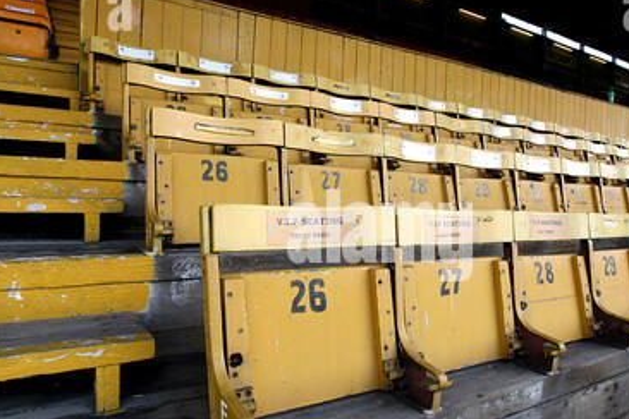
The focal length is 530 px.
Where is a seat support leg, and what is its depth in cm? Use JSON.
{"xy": [107, 388], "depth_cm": 146.6}
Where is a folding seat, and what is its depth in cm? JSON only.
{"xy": [294, 315], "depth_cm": 154.6}
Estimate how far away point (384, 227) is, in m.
1.70
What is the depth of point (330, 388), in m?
1.56
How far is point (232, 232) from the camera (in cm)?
138.9
